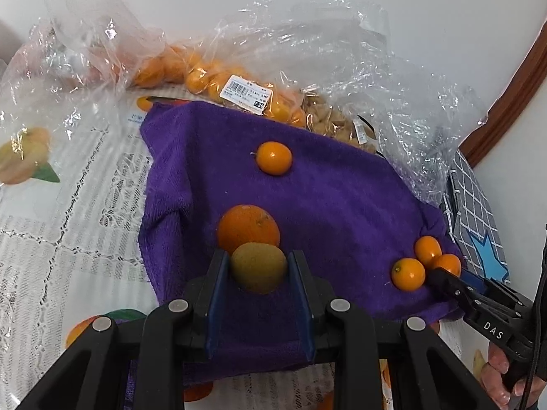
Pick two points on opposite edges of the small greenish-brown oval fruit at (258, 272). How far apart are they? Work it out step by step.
True span ≈ 2.4 cm
Edge pixels: (258, 242), (258, 293)
Span in pixels = 293 - 242 = 51 px
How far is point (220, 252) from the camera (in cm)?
11.4
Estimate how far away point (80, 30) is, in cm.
17.3
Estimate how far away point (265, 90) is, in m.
0.30
